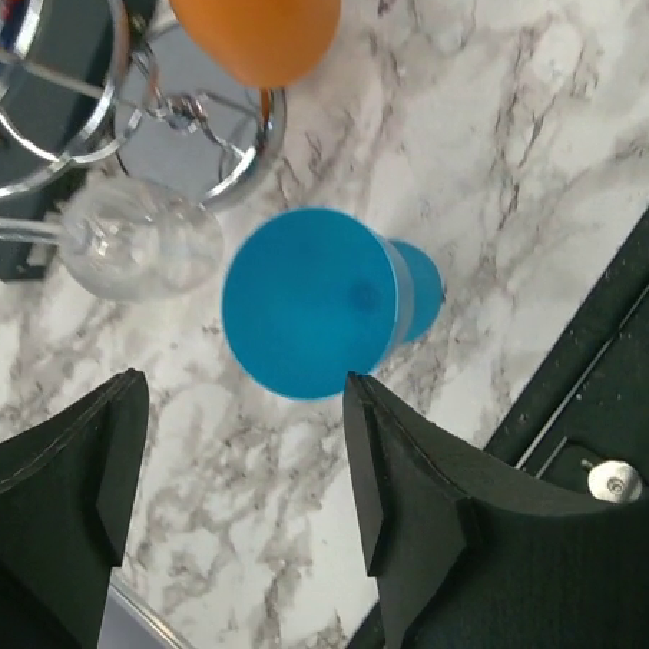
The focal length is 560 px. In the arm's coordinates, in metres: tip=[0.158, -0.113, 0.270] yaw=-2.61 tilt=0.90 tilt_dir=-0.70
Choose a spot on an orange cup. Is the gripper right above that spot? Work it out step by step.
Orange cup: pixel (262, 17)
Where the gripper would land: (407, 322)
Offset right in the picture ≈ -0.048 m
Offset up in the picture ≈ 0.158 m
Picture right, in the arm's axes = (cos(yaw), sin(yaw)) = (cos(-2.61), sin(-2.61)) = (-0.862, -0.507)
Picture up, in the arm's axes = (-sin(yaw), cos(yaw)) = (0.507, -0.862)
Move = offset right × picture right + offset up × picture up = -0.048 × (-0.862, -0.507) + 0.158 × (0.507, -0.862) = (0.121, -0.112) m
New position = tip + move = (0.158, -0.113) + (0.121, -0.112) = (0.279, -0.225) m
Length of the move = √(0.121² + (-0.112)²) = 0.165 m
Lined up (within 0.02 m)? 0.165 ≥ 0.02, so no
